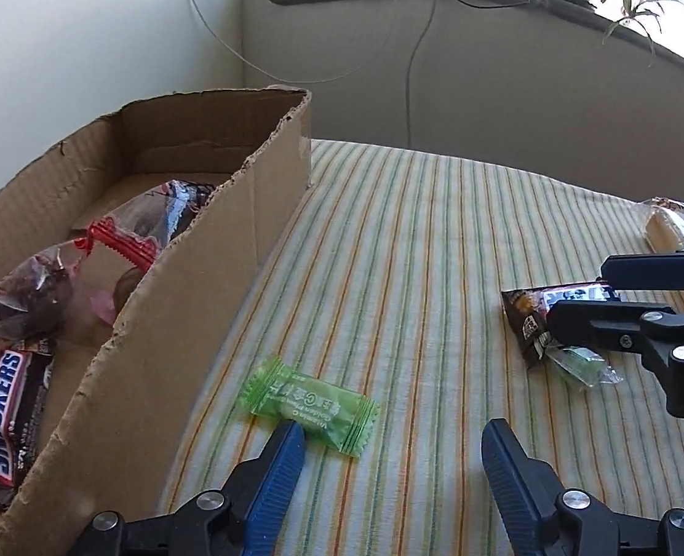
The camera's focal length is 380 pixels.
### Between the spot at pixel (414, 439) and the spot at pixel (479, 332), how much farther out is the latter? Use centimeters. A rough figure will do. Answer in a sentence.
Subtracting the depth of the spot at pixel (414, 439) from that of the spot at pixel (479, 332) gives 4 centimeters.

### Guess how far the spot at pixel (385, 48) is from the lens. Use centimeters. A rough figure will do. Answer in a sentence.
The depth at the spot at pixel (385, 48) is 52 centimeters.

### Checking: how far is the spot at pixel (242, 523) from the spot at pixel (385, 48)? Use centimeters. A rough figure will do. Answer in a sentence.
The estimated distance from the spot at pixel (385, 48) to the spot at pixel (242, 523) is 62 centimeters.

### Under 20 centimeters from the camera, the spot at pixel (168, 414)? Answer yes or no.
Yes.

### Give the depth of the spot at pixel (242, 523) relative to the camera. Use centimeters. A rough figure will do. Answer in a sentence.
In this image, the depth of the spot at pixel (242, 523) is roughly 7 centimeters.

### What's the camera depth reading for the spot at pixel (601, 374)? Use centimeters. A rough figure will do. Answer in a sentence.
The picture puts the spot at pixel (601, 374) at a depth of 13 centimeters.

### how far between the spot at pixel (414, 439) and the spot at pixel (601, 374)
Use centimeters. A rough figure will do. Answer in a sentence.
The estimated distance from the spot at pixel (601, 374) to the spot at pixel (414, 439) is 9 centimeters.

